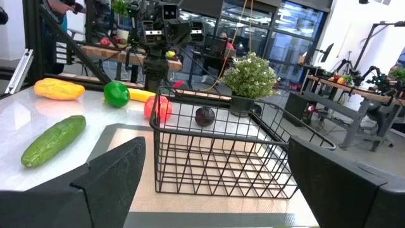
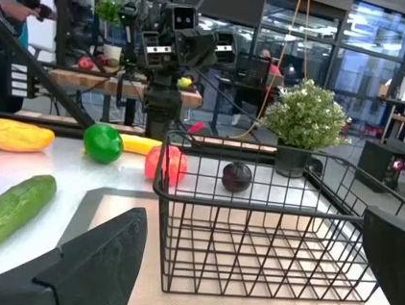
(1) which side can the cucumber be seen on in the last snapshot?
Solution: left
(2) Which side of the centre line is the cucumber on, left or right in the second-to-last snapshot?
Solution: left
